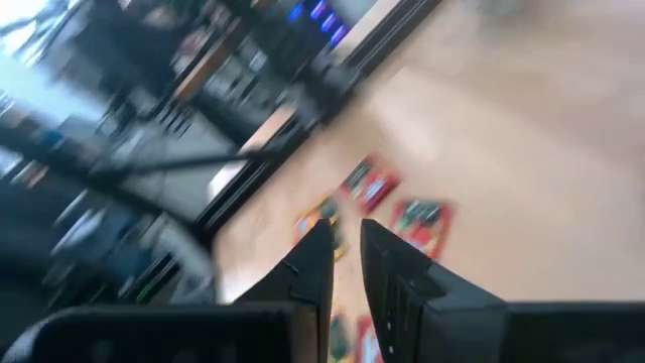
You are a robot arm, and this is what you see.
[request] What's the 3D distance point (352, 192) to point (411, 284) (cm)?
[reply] approximately 38.1cm
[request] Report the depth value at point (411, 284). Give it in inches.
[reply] approximately 2.6in
